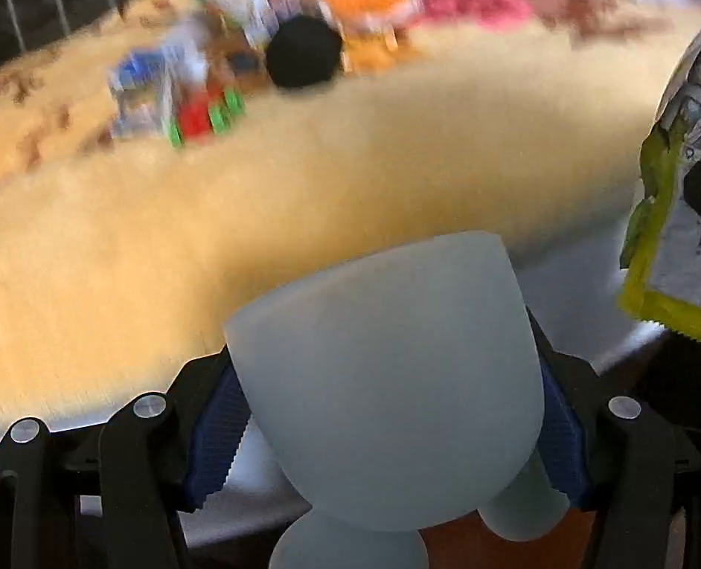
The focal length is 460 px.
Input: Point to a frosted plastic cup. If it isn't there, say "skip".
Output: x=387, y=393
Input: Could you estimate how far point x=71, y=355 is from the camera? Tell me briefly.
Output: Roughly 7.3 inches from the viewpoint.
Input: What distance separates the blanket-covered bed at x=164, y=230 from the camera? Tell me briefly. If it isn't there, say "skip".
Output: About 8.3 inches from the camera.
